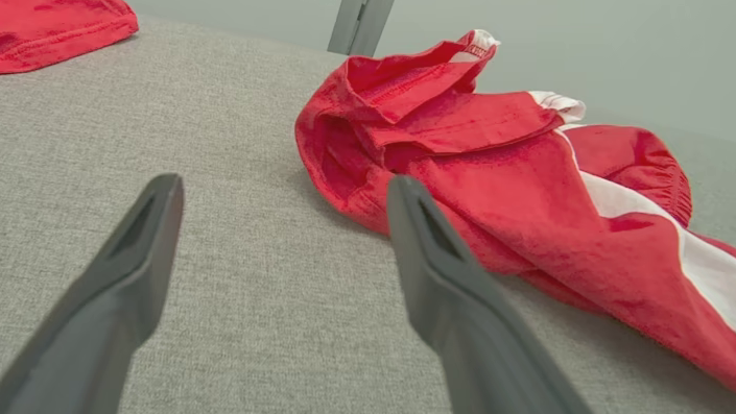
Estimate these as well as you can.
1. What's the straight distance from the spot at (x=540, y=13) over to the spot at (x=521, y=3) (cm)?
3.7 centimeters
2. What's the straight distance from the spot at (x=217, y=57) over to the spot at (x=108, y=202) (cm)?
18.9 centimeters
3. What's the straight distance from the spot at (x=471, y=346) over to the spot at (x=67, y=253) (cm)?
18.6 centimeters
